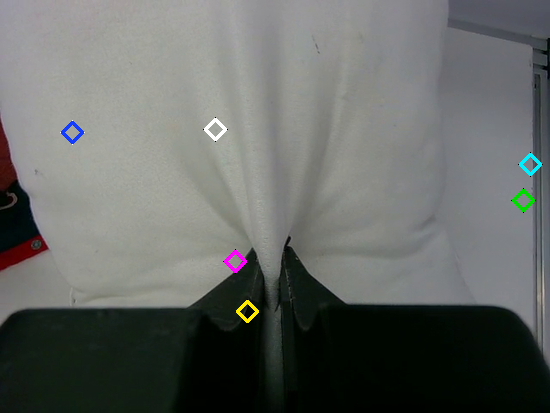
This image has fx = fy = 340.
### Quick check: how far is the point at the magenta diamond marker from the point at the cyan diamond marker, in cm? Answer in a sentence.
They're about 46.5 cm apart.

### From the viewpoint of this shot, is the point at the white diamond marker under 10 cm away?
no

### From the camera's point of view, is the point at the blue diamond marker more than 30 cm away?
no

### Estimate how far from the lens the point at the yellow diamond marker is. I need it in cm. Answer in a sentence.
The depth is 7.8 cm.

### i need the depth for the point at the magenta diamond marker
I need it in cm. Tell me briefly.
Approximately 14.2 cm.

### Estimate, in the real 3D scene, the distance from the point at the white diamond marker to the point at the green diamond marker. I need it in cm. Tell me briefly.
Roughly 44.1 cm.

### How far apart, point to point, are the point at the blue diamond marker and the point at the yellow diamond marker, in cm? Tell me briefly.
Roughly 11.9 cm in a straight line.

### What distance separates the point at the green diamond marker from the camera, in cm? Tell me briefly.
Estimated at 41.9 cm.

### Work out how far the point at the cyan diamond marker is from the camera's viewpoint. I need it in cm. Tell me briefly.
About 43.4 cm from the camera.

